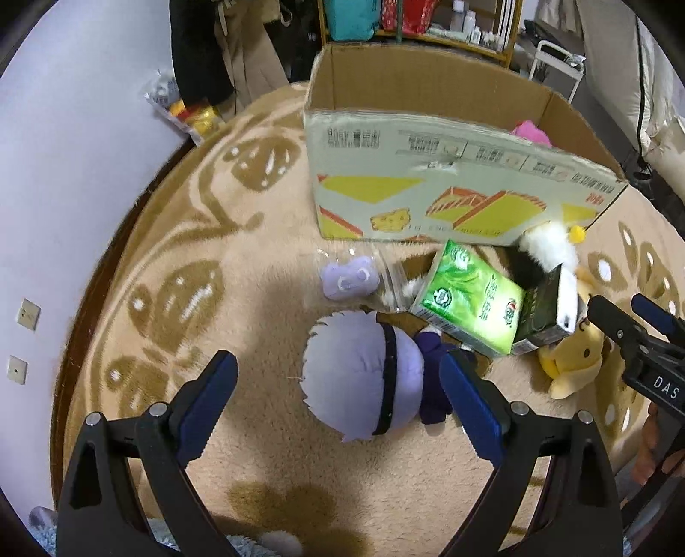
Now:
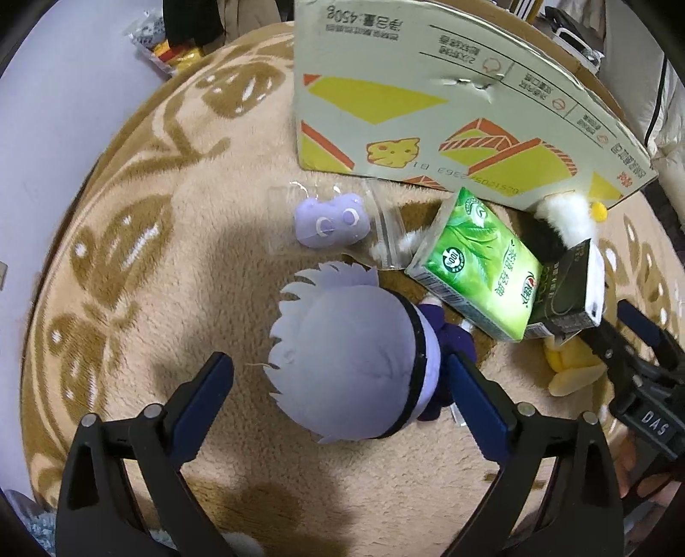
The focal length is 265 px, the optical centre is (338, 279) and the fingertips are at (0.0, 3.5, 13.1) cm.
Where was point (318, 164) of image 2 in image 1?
[335, 234]
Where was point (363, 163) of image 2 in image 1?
[370, 231]
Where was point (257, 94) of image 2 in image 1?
[278, 167]
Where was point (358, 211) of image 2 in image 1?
[369, 270]
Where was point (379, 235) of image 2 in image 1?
[387, 286]
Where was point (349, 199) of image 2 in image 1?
[362, 261]
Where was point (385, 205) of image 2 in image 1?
[390, 261]
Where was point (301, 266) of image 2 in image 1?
[329, 314]
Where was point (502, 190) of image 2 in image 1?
[486, 234]
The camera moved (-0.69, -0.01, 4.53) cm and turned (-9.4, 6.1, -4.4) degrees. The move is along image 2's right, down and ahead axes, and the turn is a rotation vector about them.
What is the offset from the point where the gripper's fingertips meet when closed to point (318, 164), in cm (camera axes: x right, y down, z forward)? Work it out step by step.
Same point in image 1: (335, 234)
Lens distortion: too large to triangulate
Depth ≈ 14.2 cm
Right of the camera ≈ -1.2 cm
Down from the camera ≈ -6.6 cm
Offset = (right, down, depth) - fingertips = (-1.2, -6.6, 14.2) - (0.0, 3.5, 13.1) = (-1.2, -10.1, 1.1) cm
Between the fingers? no
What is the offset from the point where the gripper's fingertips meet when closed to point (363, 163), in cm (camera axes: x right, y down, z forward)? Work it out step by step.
Same point in image 1: (370, 231)
Lens distortion: too large to triangulate
Depth ≈ 13.9 cm
Right of the camera ≈ 1.4 cm
Down from the camera ≈ -6.6 cm
Offset = (right, down, depth) - fingertips = (1.4, -6.6, 13.9) - (0.0, 3.5, 13.1) = (1.4, -10.1, 0.8) cm
Between the fingers? no
